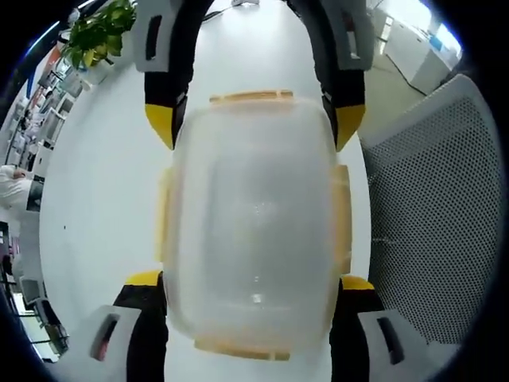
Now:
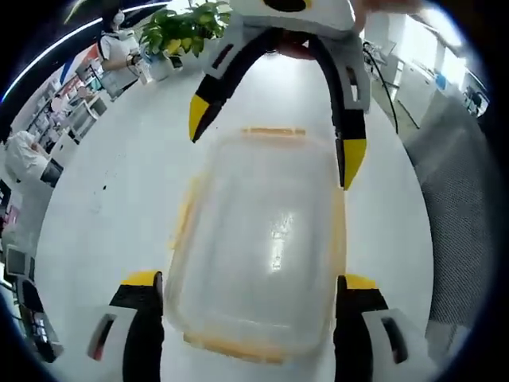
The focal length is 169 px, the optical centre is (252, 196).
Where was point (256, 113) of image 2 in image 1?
[142, 135]
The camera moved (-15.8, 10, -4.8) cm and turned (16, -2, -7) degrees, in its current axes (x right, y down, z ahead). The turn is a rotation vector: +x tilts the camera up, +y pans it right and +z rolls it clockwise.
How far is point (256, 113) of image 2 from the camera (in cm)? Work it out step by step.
Match in image 1: (142, 135)
Lens distortion: too large to triangulate
Estimated depth ≈ 28.0 cm
